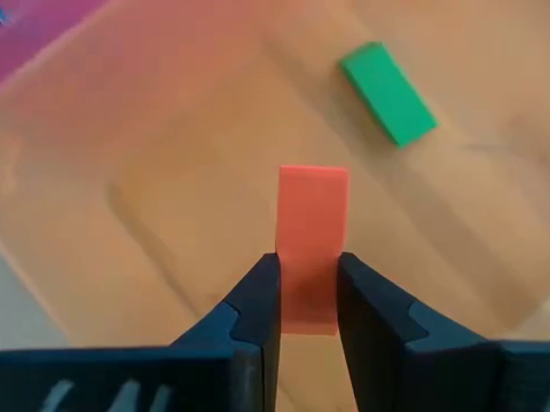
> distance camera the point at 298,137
16.8 cm.
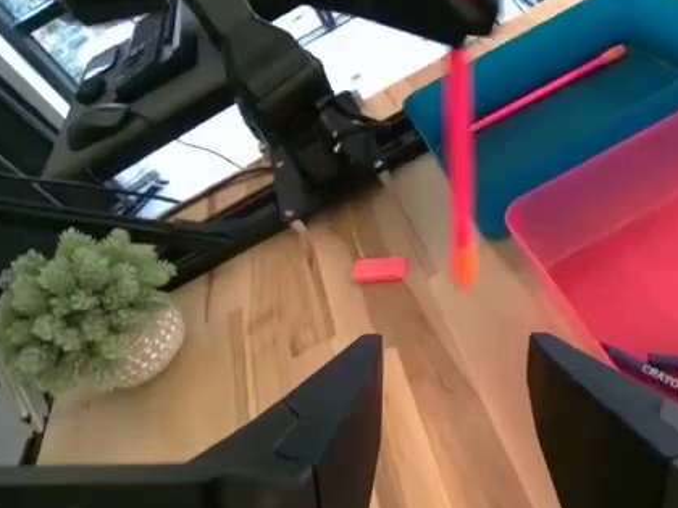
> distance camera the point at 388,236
50.0 cm.
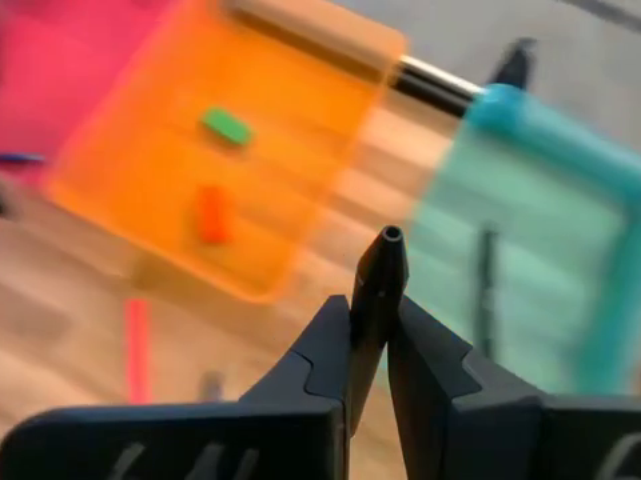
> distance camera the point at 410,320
9.0 cm.
